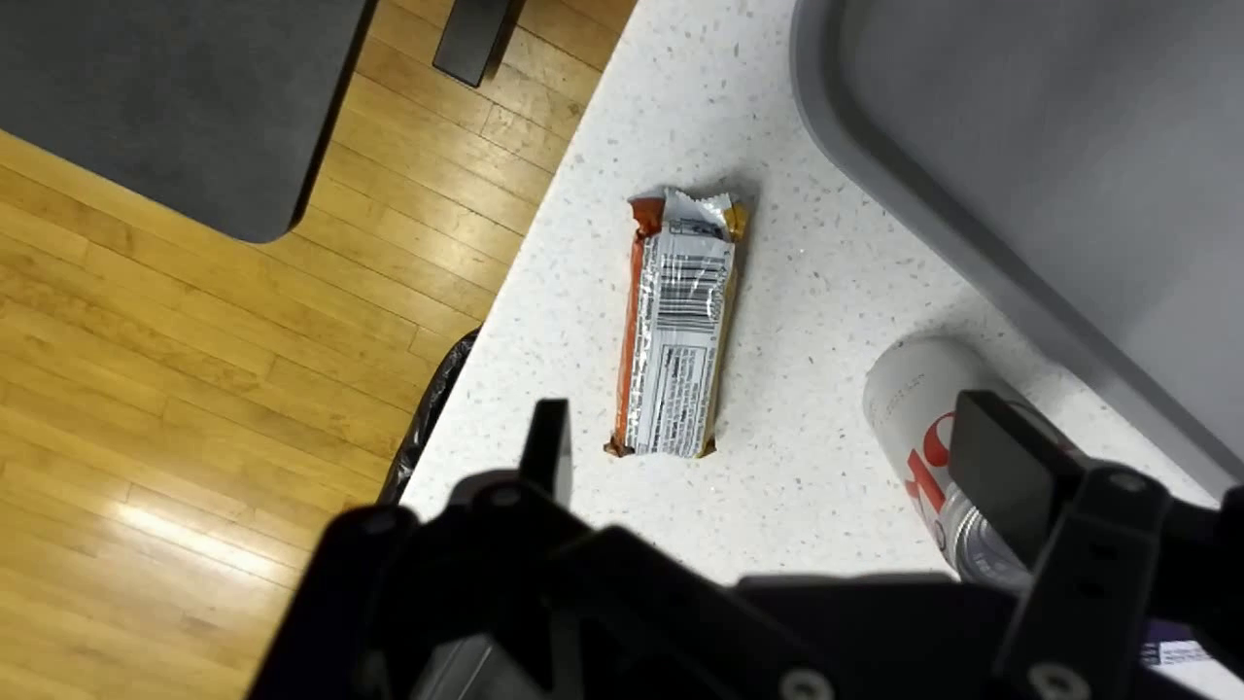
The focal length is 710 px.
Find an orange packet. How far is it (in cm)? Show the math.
Location: (676, 332)
Opposite edges: (665, 453), (690, 192)
Span in the image = sqrt((690 - 665)**2 + (453 - 192)**2) = 262 px
True span ~ 11.1 cm
Depth = focal length * true span / span in the image = 710 * 11.1 / 262 = 30.1 cm
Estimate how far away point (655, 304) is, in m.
0.281
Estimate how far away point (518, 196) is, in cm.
116.7
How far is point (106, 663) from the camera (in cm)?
162.8
